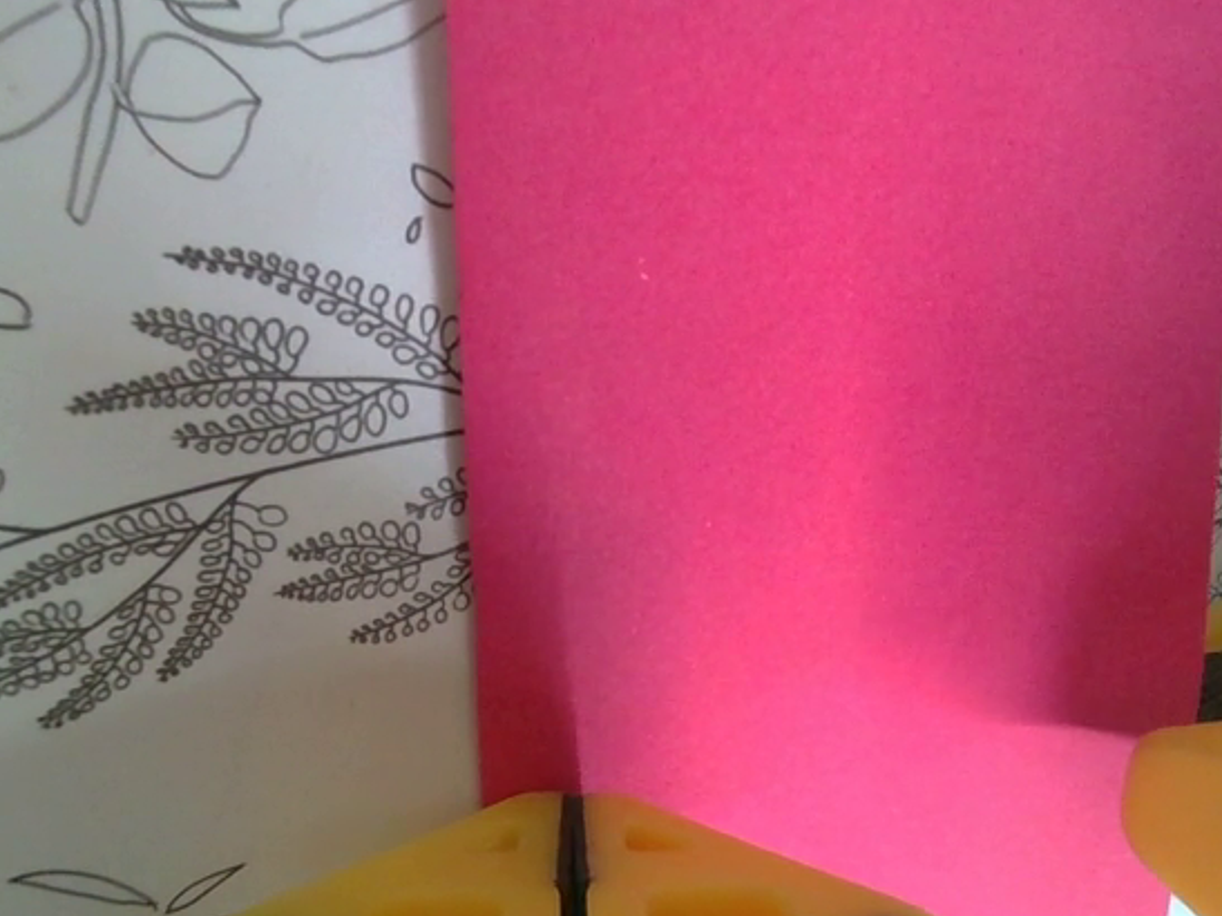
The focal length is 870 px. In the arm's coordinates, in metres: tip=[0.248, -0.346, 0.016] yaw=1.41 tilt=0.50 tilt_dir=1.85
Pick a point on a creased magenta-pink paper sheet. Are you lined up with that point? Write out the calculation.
Creased magenta-pink paper sheet: pixel (850, 264)
Where the gripper would land: (574, 831)
Gap right in the image ≈ 0.032 m
Gap up in the image ≈ 0.059 m
Image right, in the arm's axes = (cos(yaw), sin(yaw)) = (cos(1.41), sin(1.41)) = (0.160, 0.987)
Image up, in the arm's axes = (-sin(yaw), cos(yaw)) = (-0.987, 0.160)
Move = gap right × image right + gap up × image up = 0.032 × (0.160, 0.987) + 0.059 × (-0.987, 0.160) = (-0.053, 0.041) m
Target = tip + move = (0.248, -0.346) + (-0.053, 0.041) = (0.195, -0.305) m
Length of the move = √((-0.053)² + 0.041²) = 0.067 m
Lined up (within 0.02 m)? 0.067 ≥ 0.02, so no
